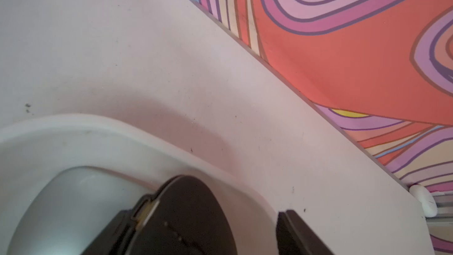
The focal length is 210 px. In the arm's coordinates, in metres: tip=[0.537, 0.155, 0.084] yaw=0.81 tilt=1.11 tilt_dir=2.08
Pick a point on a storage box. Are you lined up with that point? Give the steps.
Storage box: pixel (20, 131)
Going straight down, the gripper lands at: (162, 229)
Offset right in the image ~ -0.081 m
Offset up in the image ~ 0.025 m
Image right, in the arm's axes = (cos(yaw), sin(yaw)) = (cos(0.81), sin(0.81)) = (0.689, 0.724)
Image up, in the arm's axes = (-sin(yaw), cos(yaw)) = (-0.724, 0.689)
Move = offset right * image right + offset up * image up = -0.081 * (0.689, 0.724) + 0.025 * (-0.724, 0.689) = (-0.074, -0.041) m
Goal = tip + move = (0.537, 0.155) + (-0.074, -0.041) = (0.463, 0.114) m
Length of the move = sqrt((-0.074)**2 + (-0.041)**2) = 0.085 m
Lined up (within 0.02 m)? 0.085 >= 0.02, so no
